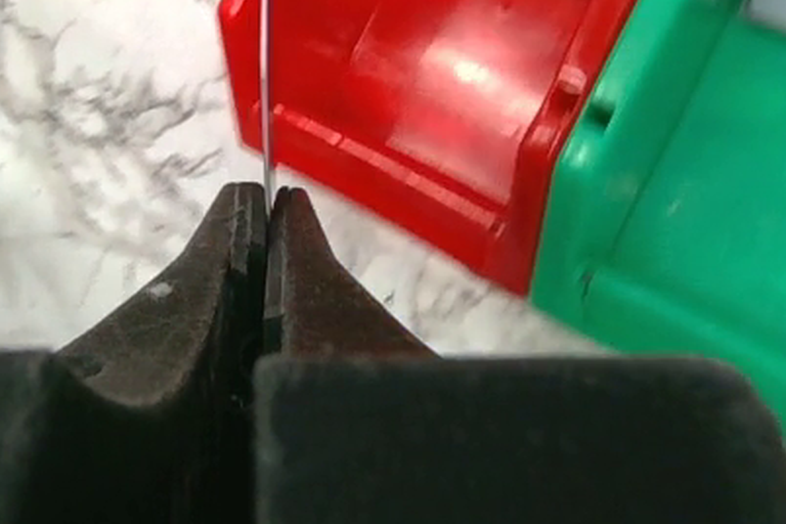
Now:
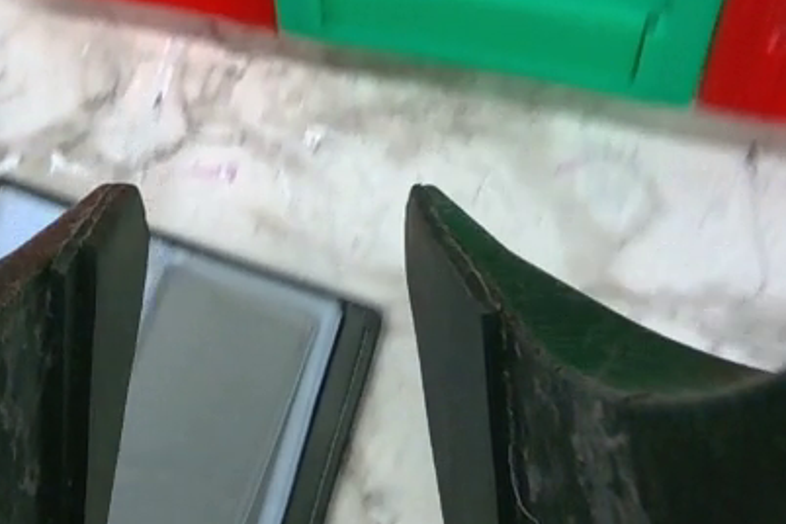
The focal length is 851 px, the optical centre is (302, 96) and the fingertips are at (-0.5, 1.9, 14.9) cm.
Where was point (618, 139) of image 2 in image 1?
out of view
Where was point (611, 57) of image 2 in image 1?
out of view
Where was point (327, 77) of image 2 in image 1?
[567, 336]
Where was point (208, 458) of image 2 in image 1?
out of view
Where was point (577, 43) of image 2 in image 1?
out of view
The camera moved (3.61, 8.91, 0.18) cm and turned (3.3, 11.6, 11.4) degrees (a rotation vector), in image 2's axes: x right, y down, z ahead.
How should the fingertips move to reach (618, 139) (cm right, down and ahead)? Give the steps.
Match in image 1: out of view, so can't triangulate
Estimated depth ≈ 25.5 cm
Right of the camera = (x - centre x) × depth / focal length = (618 - 302) × 25.5 / 851 = 9.5 cm
Down from the camera = (y - centre y) × depth / focal length = (139 - 96) × 25.5 / 851 = 1.3 cm
Offset = (right, down, depth) - fingertips = (9.5, 1.3, 25.5) - (-0.5, 1.9, 14.9) = (10.0, -0.6, 10.6) cm
If I closed now, would that point be between the fingertips? no
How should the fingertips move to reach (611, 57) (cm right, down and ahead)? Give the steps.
Match in image 1: out of view, so can't triangulate
Estimated depth ≈ 22.6 cm
Right of the camera = (x - centre x) × depth / focal length = (611 - 302) × 22.6 / 851 = 8.2 cm
Down from the camera = (y - centre y) × depth / focal length = (57 - 96) × 22.6 / 851 = -1.0 cm
Offset = (right, down, depth) - fingertips = (8.2, -1.0, 22.6) - (-0.5, 1.9, 14.9) = (8.7, -2.9, 7.7) cm
If I closed now, would that point be between the fingertips? no
